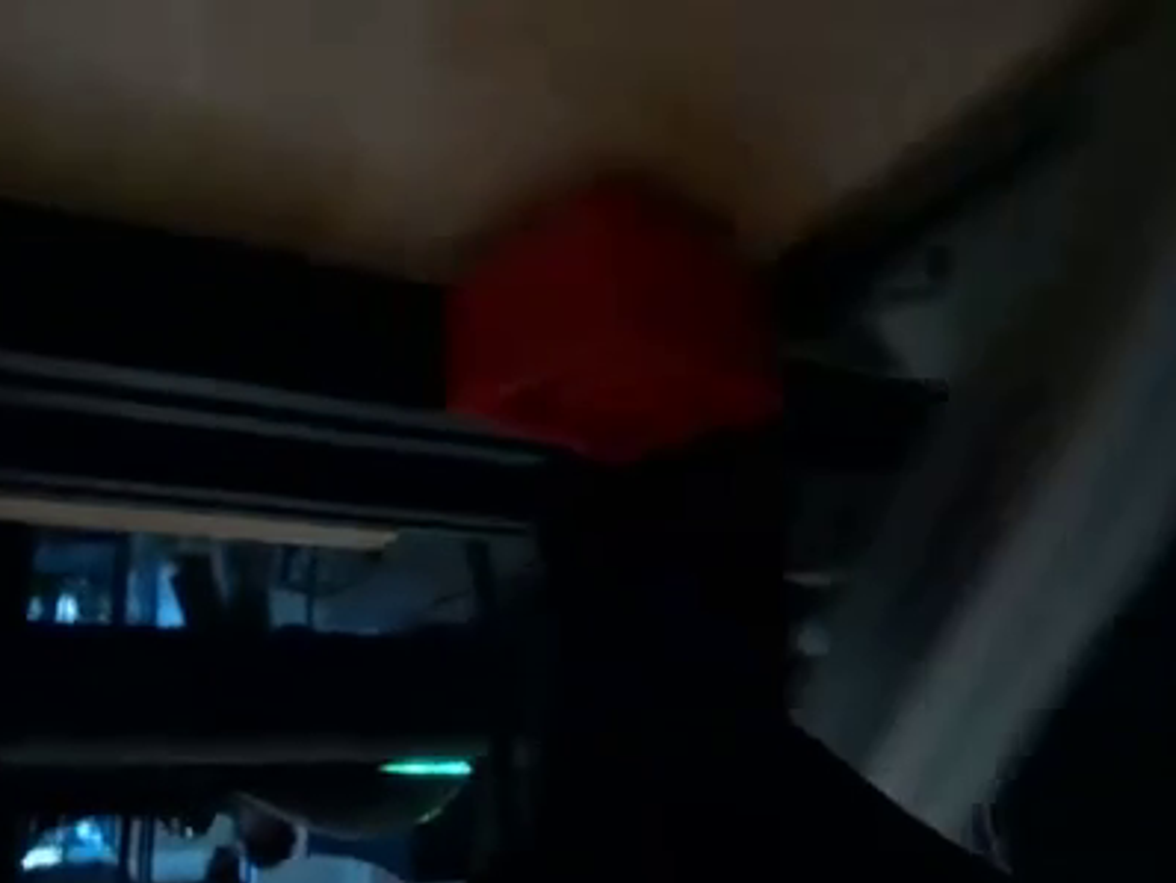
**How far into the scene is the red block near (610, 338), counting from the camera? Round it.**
12 cm from the camera.

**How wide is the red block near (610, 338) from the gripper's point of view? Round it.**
Somewhere near 4 cm.

